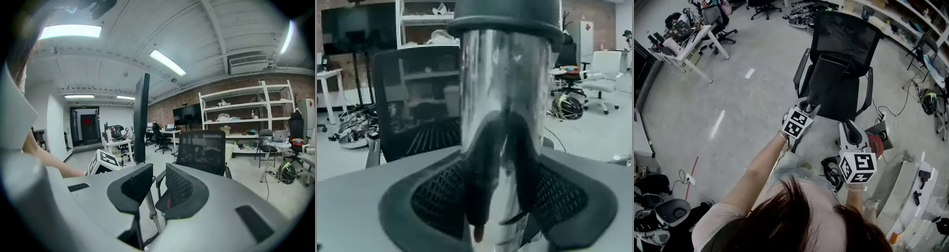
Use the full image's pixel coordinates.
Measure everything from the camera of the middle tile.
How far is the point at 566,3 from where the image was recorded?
3.12 metres

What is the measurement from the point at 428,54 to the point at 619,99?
3.44 metres

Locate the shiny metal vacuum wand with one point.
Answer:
(496, 116)

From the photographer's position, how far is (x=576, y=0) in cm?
317.6

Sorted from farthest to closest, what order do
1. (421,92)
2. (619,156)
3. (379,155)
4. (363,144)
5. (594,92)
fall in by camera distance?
1. (594,92)
2. (363,144)
3. (619,156)
4. (421,92)
5. (379,155)

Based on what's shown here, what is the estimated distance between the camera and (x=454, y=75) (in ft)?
2.44

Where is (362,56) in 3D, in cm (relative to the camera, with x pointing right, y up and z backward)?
(-200.8, 106.3, -241.4)

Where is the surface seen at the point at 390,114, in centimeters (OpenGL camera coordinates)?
(-34.0, 3.0, -64.2)

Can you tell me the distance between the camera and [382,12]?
77.48 inches

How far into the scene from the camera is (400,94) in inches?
26.04

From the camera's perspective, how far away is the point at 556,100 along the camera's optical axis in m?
2.13

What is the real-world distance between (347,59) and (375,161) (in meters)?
3.00

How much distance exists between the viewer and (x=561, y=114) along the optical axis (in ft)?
6.92

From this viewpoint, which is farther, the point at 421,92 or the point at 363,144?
the point at 363,144

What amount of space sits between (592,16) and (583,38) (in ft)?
5.22

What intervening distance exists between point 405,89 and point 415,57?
0.15 m

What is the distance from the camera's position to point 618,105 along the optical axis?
2240mm

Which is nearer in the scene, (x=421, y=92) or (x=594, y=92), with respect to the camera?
(x=421, y=92)
